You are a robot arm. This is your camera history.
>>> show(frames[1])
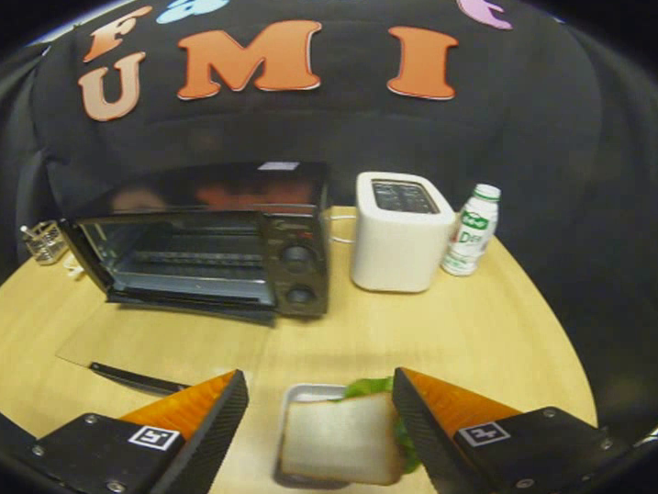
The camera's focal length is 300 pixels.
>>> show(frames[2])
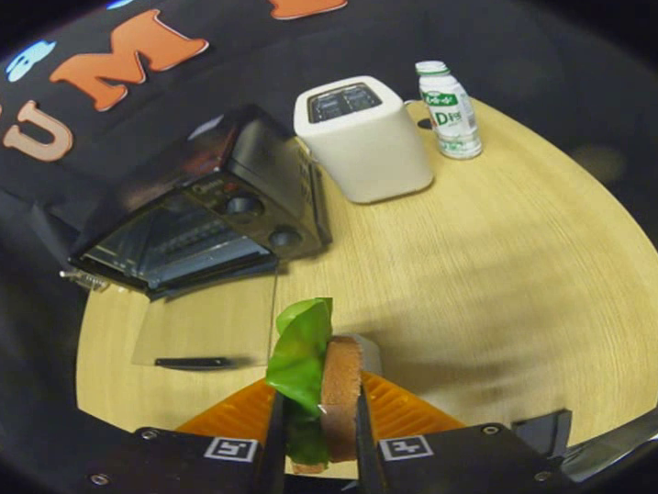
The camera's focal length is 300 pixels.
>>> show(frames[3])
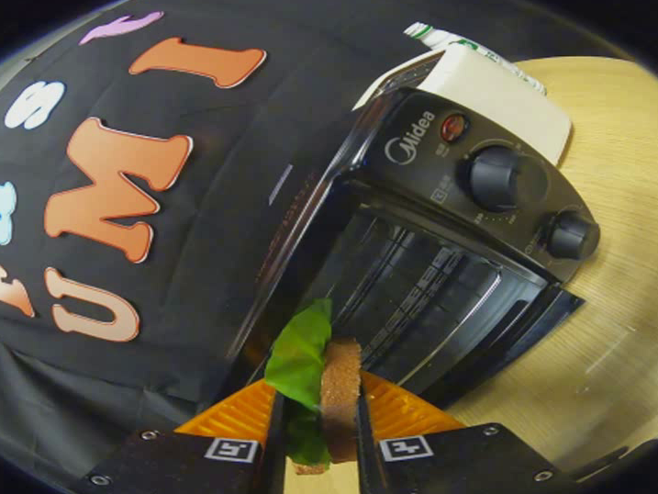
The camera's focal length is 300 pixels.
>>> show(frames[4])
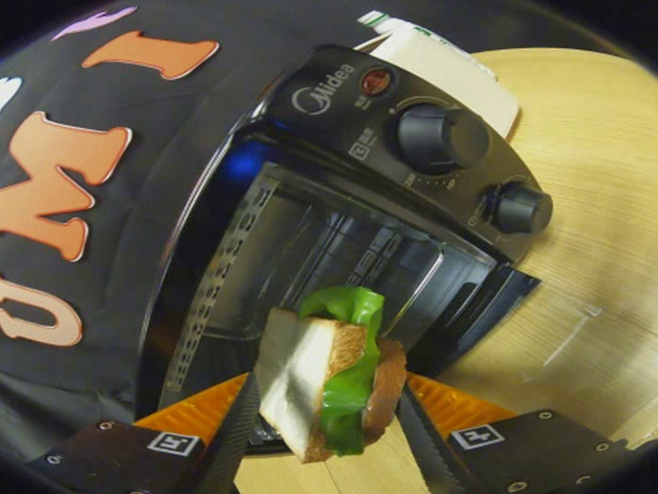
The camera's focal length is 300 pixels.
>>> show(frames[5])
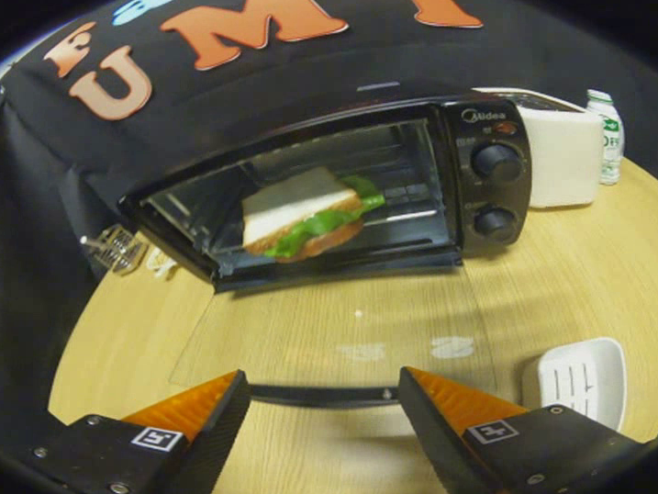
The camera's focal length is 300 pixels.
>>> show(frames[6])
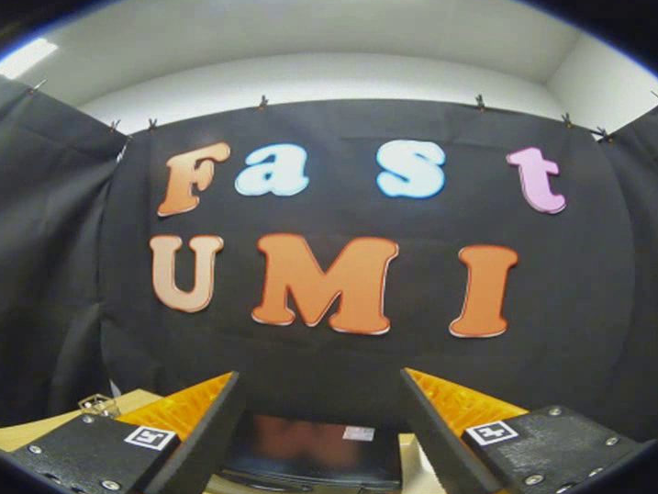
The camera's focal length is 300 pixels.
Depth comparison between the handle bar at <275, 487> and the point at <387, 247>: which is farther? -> the point at <387, 247>
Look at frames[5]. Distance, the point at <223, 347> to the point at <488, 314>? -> 0.275 meters
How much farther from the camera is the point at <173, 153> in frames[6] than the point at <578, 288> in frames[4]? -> 0.876 meters
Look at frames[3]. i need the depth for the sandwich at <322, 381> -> 0.103 meters
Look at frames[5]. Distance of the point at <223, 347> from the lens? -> 0.303 meters
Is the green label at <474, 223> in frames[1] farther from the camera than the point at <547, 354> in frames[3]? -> yep
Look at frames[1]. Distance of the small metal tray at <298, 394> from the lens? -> 0.262 meters
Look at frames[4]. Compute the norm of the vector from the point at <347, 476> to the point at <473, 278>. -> 0.233 meters
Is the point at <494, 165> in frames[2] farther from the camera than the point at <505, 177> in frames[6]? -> nope
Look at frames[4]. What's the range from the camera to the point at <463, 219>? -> 0.122 meters
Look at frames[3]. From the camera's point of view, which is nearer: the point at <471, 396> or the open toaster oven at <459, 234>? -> the open toaster oven at <459, 234>
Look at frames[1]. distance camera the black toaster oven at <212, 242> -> 0.469 meters
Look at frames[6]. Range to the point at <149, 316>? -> 0.890 meters
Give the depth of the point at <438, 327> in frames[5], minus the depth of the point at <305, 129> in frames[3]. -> -0.333 meters
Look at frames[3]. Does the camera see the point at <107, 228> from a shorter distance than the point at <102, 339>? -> yep
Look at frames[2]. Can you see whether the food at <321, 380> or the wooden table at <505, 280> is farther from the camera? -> the wooden table
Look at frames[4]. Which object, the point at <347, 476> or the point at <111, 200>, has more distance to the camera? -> the point at <111, 200>
